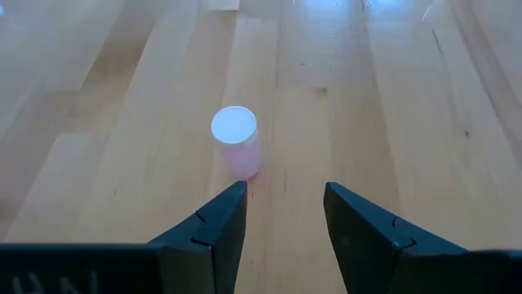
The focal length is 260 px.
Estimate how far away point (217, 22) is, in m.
0.297
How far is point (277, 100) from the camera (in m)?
0.239
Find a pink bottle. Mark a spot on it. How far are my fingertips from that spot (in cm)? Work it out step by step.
Where the fingertips would meet: pixel (287, 195), depth ~ 11.0 cm
Pink bottle: pixel (236, 153), depth ~ 16.1 cm
Forward = object depth - fingertip depth = 16.1 - 11.0 = 5.1 cm
Right of the fingertips ~ -2.6 cm
Down from the fingertips ~ -1.7 cm
Distance = sqrt(forward**2 + right**2 + down**2) = sqrt(5.1**2 + (-2.6)**2 + (-1.7)**2) = 6.0 cm
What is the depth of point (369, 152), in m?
0.210
